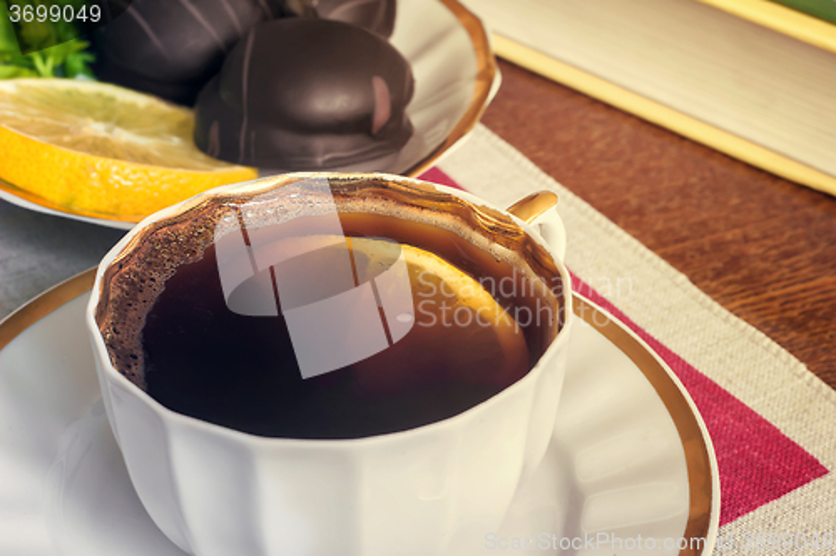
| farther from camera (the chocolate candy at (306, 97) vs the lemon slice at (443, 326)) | the chocolate candy |
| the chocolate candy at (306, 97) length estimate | 5 centimeters |
